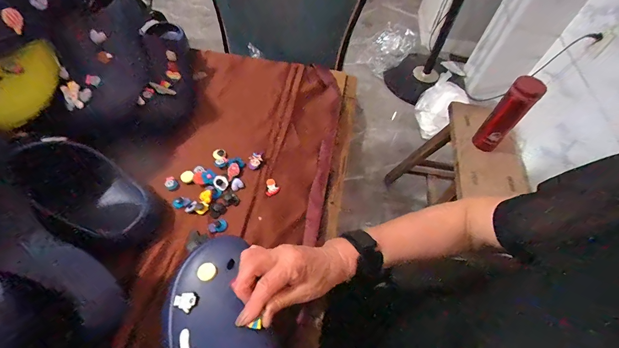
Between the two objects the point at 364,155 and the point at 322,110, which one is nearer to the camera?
the point at 322,110

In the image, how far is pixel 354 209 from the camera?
126.9 cm

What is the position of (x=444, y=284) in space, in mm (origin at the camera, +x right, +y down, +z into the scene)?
(164, 133, 356)

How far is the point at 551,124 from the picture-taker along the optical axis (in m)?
1.02

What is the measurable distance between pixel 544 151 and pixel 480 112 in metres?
0.54

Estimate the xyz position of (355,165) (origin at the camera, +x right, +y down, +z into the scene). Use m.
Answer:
(0.195, -0.034, 1.259)

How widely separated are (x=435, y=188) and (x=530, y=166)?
1.376 feet

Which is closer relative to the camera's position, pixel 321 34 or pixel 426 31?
pixel 321 34

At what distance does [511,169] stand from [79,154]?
33.26 inches

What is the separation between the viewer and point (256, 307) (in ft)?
0.95

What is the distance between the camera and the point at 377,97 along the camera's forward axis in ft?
5.08

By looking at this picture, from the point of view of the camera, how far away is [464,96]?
48.32 inches

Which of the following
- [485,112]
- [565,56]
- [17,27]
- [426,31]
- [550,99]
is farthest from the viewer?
[426,31]

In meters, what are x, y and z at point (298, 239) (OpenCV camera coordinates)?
(-0.016, 0.095, 0.429)

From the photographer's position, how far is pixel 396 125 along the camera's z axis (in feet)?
5.00

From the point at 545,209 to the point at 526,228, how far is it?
2.7cm

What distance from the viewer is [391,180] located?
1.16 m

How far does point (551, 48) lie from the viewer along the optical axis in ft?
3.90

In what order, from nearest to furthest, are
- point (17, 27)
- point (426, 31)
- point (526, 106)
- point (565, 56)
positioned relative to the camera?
1. point (17, 27)
2. point (526, 106)
3. point (565, 56)
4. point (426, 31)

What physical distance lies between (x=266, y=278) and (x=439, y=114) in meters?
1.12

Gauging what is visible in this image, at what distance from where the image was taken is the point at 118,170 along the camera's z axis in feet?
1.39

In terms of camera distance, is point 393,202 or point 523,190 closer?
point 523,190

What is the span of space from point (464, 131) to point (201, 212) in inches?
25.33
